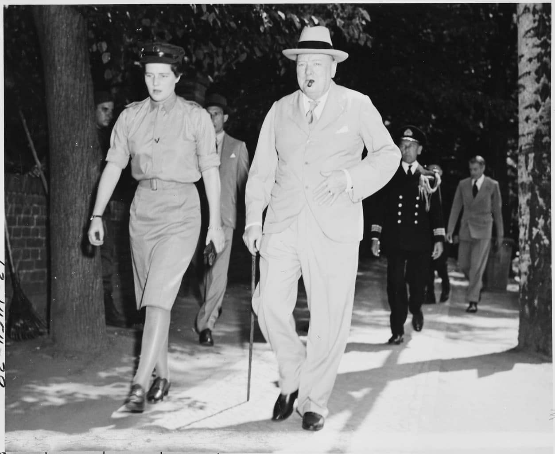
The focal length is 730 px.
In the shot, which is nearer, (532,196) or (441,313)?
(532,196)

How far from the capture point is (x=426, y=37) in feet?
43.0

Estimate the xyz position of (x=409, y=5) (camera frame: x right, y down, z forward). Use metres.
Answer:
(1.48, -2.49, 8.26)

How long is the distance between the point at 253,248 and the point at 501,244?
7.12 meters

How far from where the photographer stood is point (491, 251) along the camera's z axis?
12312mm

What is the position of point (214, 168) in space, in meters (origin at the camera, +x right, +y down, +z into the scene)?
(-0.43, -0.40, 5.03)

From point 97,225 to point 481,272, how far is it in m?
6.34

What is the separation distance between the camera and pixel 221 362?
6473 millimetres

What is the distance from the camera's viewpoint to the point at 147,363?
4797 mm

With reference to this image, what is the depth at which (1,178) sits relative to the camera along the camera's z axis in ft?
16.7

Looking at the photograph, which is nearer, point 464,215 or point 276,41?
point 276,41

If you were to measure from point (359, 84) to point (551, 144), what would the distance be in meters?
6.77

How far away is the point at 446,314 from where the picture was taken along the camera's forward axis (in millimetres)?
9766

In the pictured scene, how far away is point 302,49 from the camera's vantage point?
4.61 m

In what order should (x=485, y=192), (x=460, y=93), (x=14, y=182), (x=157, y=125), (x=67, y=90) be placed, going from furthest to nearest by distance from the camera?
(x=460, y=93) → (x=485, y=192) → (x=14, y=182) → (x=67, y=90) → (x=157, y=125)

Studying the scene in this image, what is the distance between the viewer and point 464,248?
1016cm

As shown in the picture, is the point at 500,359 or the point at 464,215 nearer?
the point at 500,359

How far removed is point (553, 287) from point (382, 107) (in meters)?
8.32

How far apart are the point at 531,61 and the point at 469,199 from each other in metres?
3.69

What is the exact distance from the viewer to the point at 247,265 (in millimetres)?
13133

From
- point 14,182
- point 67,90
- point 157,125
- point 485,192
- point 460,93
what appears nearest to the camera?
point 157,125

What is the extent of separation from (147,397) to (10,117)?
4430mm

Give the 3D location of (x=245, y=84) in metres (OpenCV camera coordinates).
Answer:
(-0.47, -2.10, 10.77)
